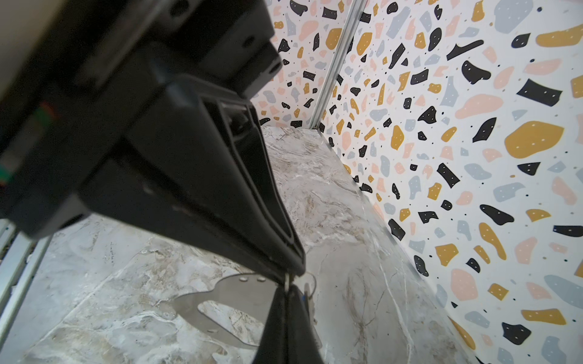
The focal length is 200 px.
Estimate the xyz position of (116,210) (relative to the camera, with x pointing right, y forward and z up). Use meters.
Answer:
(-0.050, 0.060, -0.008)

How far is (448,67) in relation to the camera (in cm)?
45.7

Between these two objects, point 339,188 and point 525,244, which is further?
point 339,188

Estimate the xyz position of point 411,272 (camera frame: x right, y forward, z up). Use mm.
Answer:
(307, 500, -213)

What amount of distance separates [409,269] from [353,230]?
0.156 m

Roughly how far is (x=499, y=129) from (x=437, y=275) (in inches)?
12.80

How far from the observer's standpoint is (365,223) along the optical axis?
0.571 meters

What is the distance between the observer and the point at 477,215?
0.419 metres

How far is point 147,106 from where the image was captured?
4.8cm

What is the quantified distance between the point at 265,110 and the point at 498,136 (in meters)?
0.685

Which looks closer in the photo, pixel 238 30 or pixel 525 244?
pixel 238 30

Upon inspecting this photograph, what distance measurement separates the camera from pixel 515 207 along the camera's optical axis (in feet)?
1.212

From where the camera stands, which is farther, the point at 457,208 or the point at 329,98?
the point at 329,98

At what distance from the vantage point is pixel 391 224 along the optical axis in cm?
60.0

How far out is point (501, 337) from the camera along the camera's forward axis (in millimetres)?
388

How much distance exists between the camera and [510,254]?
37.5cm

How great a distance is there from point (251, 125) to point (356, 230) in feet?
1.688

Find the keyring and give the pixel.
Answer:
(287, 280)

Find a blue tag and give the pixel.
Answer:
[308,301]
